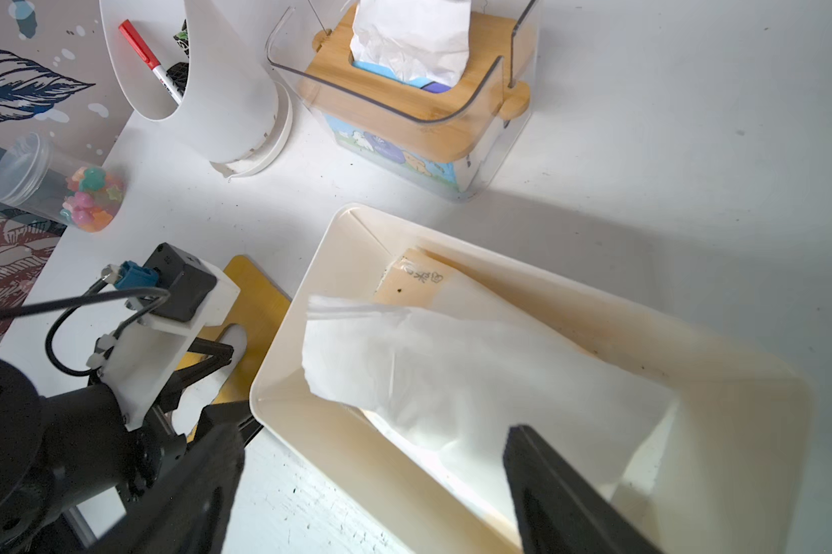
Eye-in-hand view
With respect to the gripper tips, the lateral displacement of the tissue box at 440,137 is 4.5 centimeters to the right.
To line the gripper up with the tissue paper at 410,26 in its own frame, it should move 2.4 centimeters to the right and 11.0 centimeters up.
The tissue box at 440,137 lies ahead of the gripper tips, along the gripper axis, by 17.3 centimeters.
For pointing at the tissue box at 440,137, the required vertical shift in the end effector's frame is up.
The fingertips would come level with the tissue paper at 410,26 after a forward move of 19.5 centimeters.
